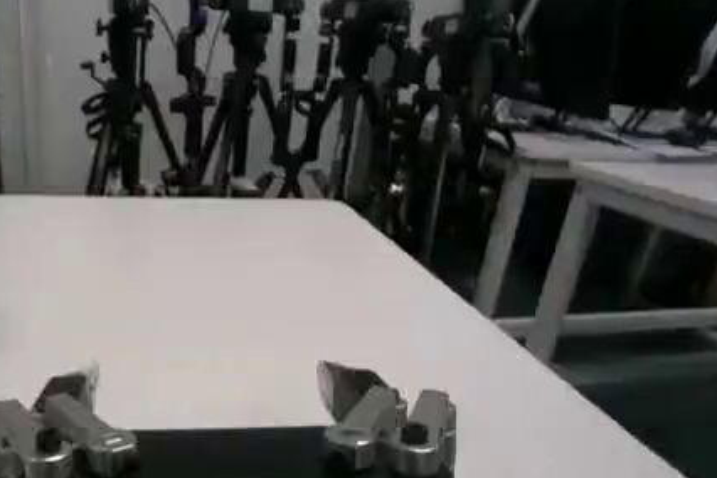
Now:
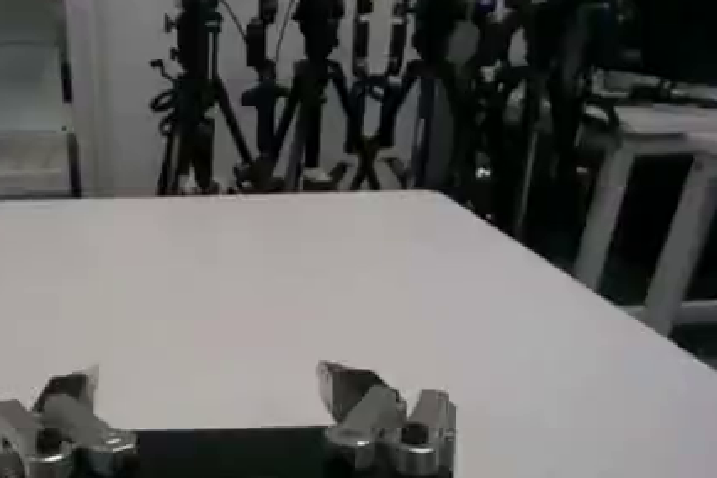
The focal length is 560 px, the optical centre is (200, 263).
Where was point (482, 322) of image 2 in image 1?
[366, 323]
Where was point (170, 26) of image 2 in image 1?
[102, 30]
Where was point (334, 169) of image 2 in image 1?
[260, 178]
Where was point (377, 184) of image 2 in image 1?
[302, 195]
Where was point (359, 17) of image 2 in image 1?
[287, 34]
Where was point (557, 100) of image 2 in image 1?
[466, 124]
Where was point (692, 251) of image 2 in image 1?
[574, 267]
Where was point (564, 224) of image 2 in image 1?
[471, 239]
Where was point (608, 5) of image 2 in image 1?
[508, 41]
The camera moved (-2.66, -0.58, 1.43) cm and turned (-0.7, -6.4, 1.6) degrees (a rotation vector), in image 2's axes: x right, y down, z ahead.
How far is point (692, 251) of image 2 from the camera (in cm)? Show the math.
Match in image 1: (574, 267)
Lens distortion: too large to triangulate
Depth ≈ 103.7 cm
